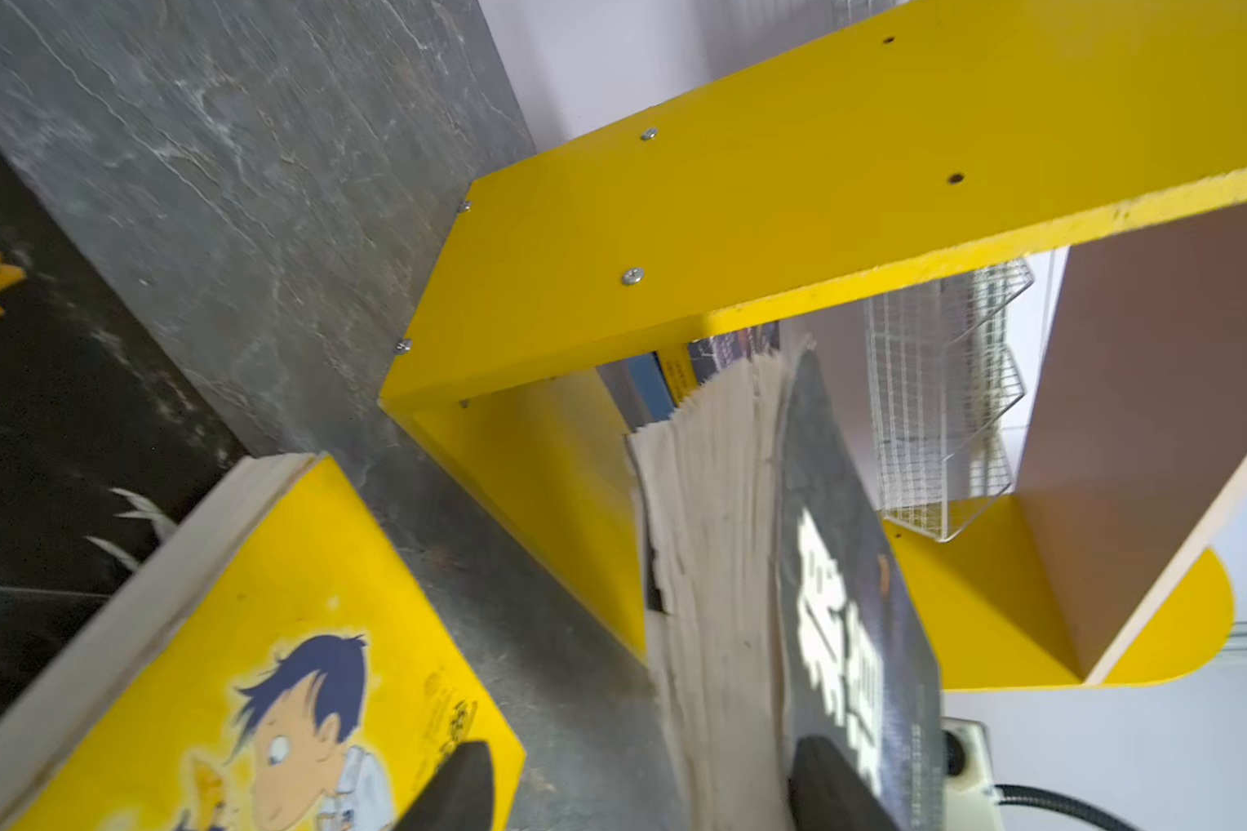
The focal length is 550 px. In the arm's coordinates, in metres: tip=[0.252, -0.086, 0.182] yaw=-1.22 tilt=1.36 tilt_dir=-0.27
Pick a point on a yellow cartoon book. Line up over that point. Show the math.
Yellow cartoon book: pixel (206, 767)
Where the gripper would land: (628, 778)
Offset right in the picture ≈ 0.012 m (as if seen from straight overhead; perspective puts the point's pixel left of the landing spot)
Offset up in the picture ≈ 0.001 m
Picture right, in the arm's axes = (cos(yaw), sin(yaw)) = (cos(-1.22), sin(-1.22)) = (0.344, -0.939)
Picture up, in the arm's axes = (-sin(yaw), cos(yaw)) = (0.939, 0.344)
Move = offset right * picture right + offset up * picture up = 0.012 * (0.344, -0.939) + 0.001 * (0.939, 0.344) = (0.005, -0.011) m
Goal = tip + move = (0.252, -0.086) + (0.005, -0.011) = (0.257, -0.097) m
Distance to move = sqrt(0.005^2 + (-0.011)^2) = 0.012 m
Already lined up (within 0.02 m)? 0.012 < 0.02, so yes
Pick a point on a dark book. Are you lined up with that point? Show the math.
Dark book: pixel (31, 444)
Where the gripper would land: (628, 778)
Offset right in the picture ≈ -0.040 m
Offset up in the picture ≈ 0.066 m
Picture right, in the arm's axes = (cos(yaw), sin(yaw)) = (cos(-1.22), sin(-1.22)) = (0.344, -0.939)
Picture up, in the arm's axes = (-sin(yaw), cos(yaw)) = (0.939, 0.344)
Move = offset right * picture right + offset up * picture up = -0.040 * (0.344, -0.939) + 0.066 * (0.939, 0.344) = (0.048, 0.060) m
Goal = tip + move = (0.252, -0.086) + (0.048, 0.060) = (0.300, -0.026) m
Distance to move = sqrt(0.048^2 + 0.060^2) = 0.077 m
Lined up (within 0.02 m)? 0.077 >= 0.02, so no
